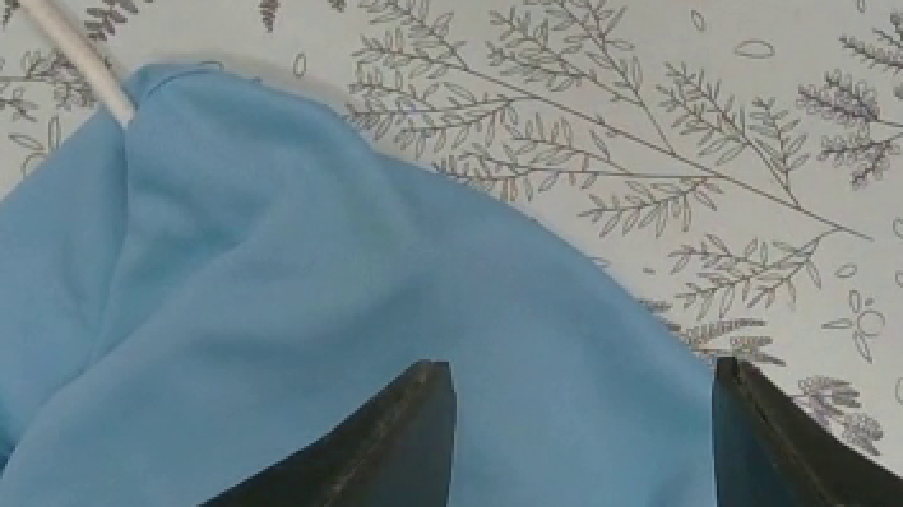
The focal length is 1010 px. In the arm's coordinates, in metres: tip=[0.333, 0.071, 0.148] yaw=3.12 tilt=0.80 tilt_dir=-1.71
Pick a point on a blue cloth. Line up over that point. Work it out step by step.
Blue cloth: at (184, 299)
Where the gripper would land: (530, 287)
Offset right in the image ≈ -0.088 m
Offset up in the image ≈ -0.002 m
Image right, in the arm's axes = (cos(yaw), sin(yaw)) = (cos(3.12), sin(3.12)) = (-1.000, 0.022)
Image up, in the arm's axes = (-sin(yaw), cos(yaw)) = (-0.022, -1.000)
Move = offset right × image right + offset up × image up = -0.088 × (-1.000, 0.022) + (-0.002) × (-0.022, -1.000) = (0.088, 0.000) m
New position = tip + move = (0.333, 0.071) + (0.088, 0.000) = (0.421, 0.071) m
Length of the move = √(0.088² + 0.000²) = 0.088 m
Already lined up (within 0.02 m)? 0.088 ≥ 0.02, so no
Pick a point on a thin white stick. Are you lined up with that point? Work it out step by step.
Thin white stick: at (65, 36)
Where the gripper would land: (530, 287)
Offset right in the image ≈ -0.118 m
Offset up in the image ≈ 0.064 m
Image right, in the arm's axes = (cos(yaw), sin(yaw)) = (cos(3.12), sin(3.12)) = (-1.000, 0.022)
Image up, in the arm's axes = (-sin(yaw), cos(yaw)) = (-0.022, -1.000)
Move = offset right × image right + offset up × image up = -0.118 × (-1.000, 0.022) + 0.064 × (-0.022, -1.000) = (0.117, -0.067) m
New position = tip + move = (0.333, 0.071) + (0.117, -0.067) = (0.450, 0.004) m
Length of the move = √(0.117² + (-0.067)²) = 0.135 m
Lined up (within 0.02 m)? 0.135 ≥ 0.02, so no
